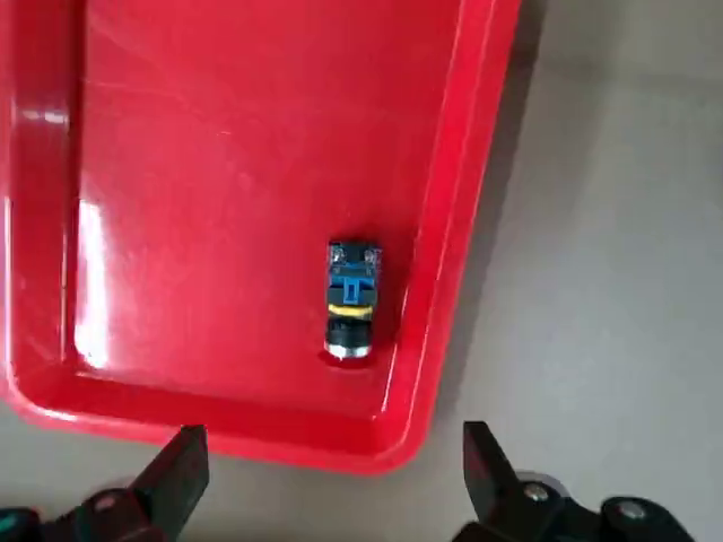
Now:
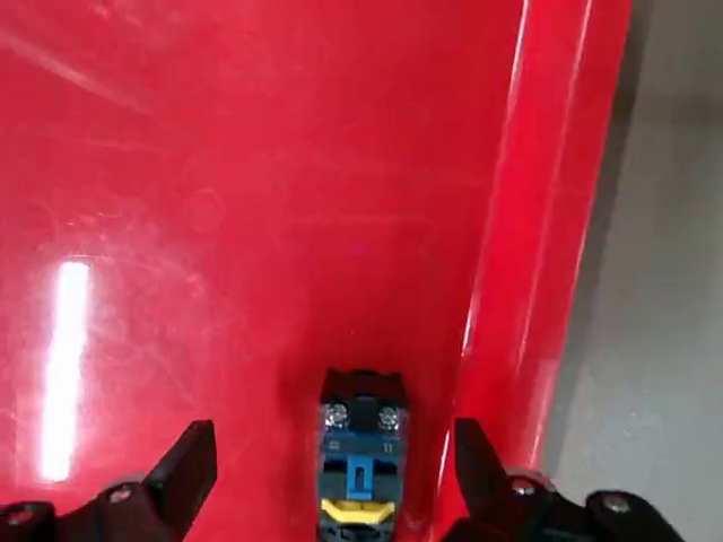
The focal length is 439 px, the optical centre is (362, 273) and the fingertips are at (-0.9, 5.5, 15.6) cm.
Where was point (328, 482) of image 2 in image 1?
[332, 294]
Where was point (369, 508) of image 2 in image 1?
[357, 308]
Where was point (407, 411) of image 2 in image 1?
[380, 253]
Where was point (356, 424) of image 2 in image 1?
[349, 259]
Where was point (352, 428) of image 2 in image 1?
[347, 261]
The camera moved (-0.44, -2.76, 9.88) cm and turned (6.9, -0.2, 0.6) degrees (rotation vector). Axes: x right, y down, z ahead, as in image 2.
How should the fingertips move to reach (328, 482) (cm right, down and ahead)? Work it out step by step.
Same point in image 1: (332, 294)
Lens distortion: small
Corrected for the turn = (332, 294) rotated by (-6.9, 0.2, -0.6) degrees = (334, 348)
Parallax in y = 348 - 482 = -134 px
Pixels from centre = 348 - 273 = 75 px
Depth = (focal length * move down - pixels from centre * move ahead) / parallax = (439 * (-2.76) - 75 * 9.88) / (-134) = (-1211.64 - 741) / (-134) = -1952.64 / (-134) = 14.6 cm
Right of the camera = (x - centre x) * depth / focal length = (328 - 362) * 14.6 / 439 = -1.1 cm
Down from the camera = (y - centre y) * depth / focal length = (482 - 273) * 14.6 / 439 = 7.0 cm
Offset = (right, down, depth) - fingertips = (-1.1, 7.0, 14.6) - (-0.9, 5.5, 15.6) = (-0.2, 1.5, -1.0) cm
Would closing now pinch that exact spot? maybe
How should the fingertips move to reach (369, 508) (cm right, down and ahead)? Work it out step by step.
Same point in image 1: (357, 308)
Lens distortion: small
Corrected for the turn = (357, 308) rotated by (-6.9, 0.2, -0.6) degrees = (359, 362)
Parallax in y = 362 - 508 = -146 px
Pixels from centre = 362 - 273 = 89 px
Depth = (focal length * move down - pixels from centre * move ahead) / parallax = (439 * (-2.76) - 89 * 9.88) / (-146) = (-1211.64 - 879.32) / (-146) = -2090.96 / (-146) = 14.3 cm
Right of the camera = (x - centre x) * depth / focal length = (369 - 362) * 14.3 / 439 = 0.2 cm
Down from the camera = (y - centre y) * depth / focal length = (508 - 273) * 14.3 / 439 = 7.7 cm
Offset = (right, down, depth) - fingertips = (0.2, 7.7, 14.3) - (-0.9, 5.5, 15.6) = (1.1, 2.2, -1.3) cm
Would closing now pinch that exact spot? no
